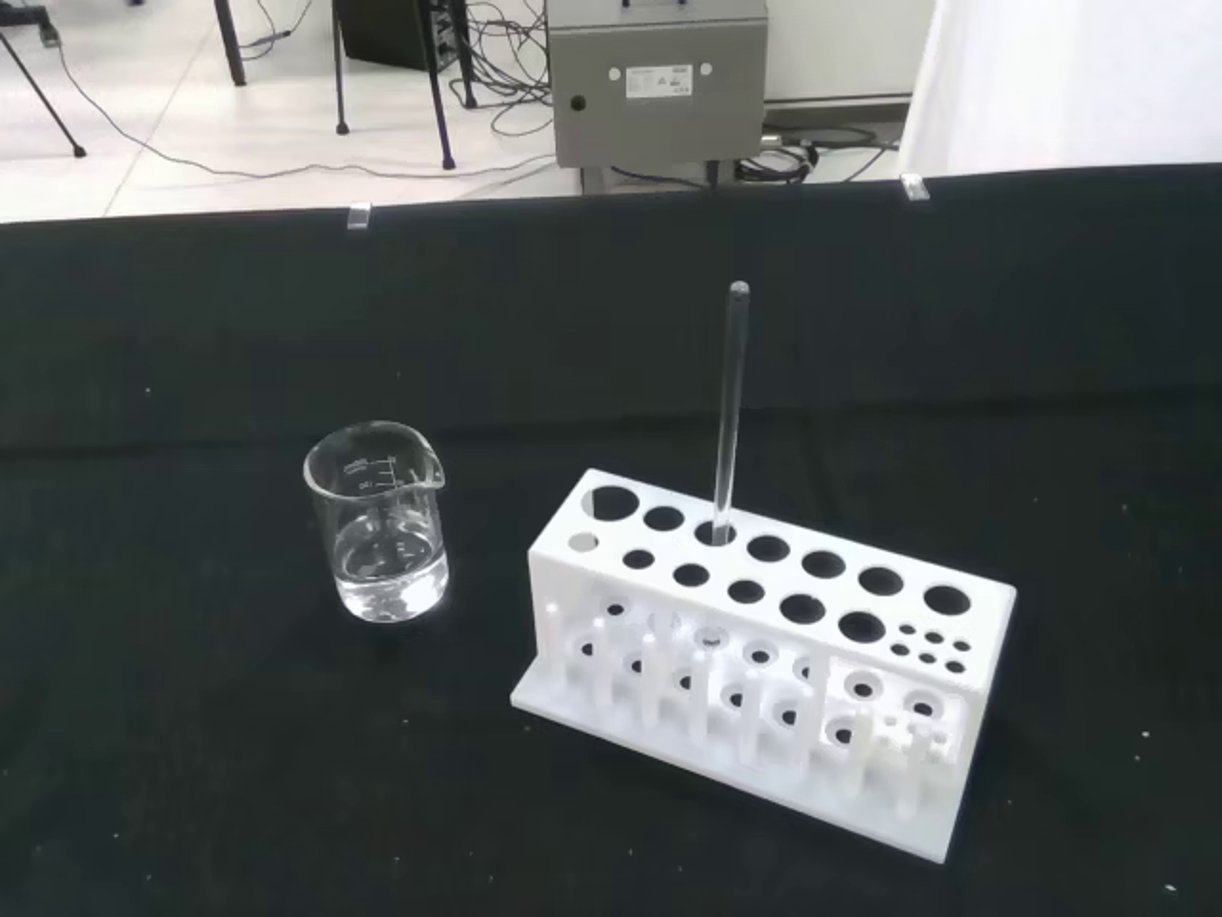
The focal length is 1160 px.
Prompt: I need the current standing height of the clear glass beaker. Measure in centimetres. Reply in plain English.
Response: I'd say 9.7 centimetres.

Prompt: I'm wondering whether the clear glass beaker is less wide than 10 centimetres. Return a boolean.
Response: True

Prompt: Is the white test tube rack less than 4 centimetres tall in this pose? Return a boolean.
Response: False

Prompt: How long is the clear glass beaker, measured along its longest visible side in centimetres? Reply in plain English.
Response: I'd say 11.3 centimetres.

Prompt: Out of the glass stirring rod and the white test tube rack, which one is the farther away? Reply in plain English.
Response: My answer is the white test tube rack.

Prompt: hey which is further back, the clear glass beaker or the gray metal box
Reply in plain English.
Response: The gray metal box is further.

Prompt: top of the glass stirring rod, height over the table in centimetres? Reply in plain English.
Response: Its top is 24.6 centimetres up.

